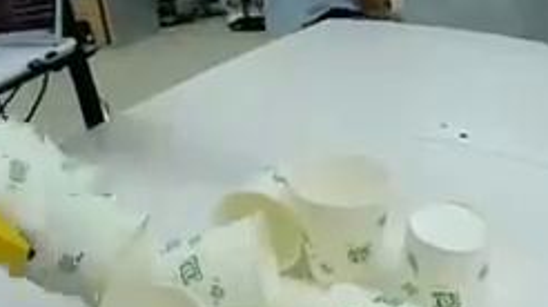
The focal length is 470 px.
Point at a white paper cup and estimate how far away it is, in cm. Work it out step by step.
Position in the image: (263, 196)
Edges: (237, 189), (301, 237)
Size in pixels = √((301 - 237)² + (237 - 189)²) = 80 px
Real size ≈ 6.1 cm
Distance from the camera = focal length × real size / size in pixels = 470 × 6.1 / 80 = 35.8 cm
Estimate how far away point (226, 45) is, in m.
3.89
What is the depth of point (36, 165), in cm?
19.2
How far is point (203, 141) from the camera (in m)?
0.61
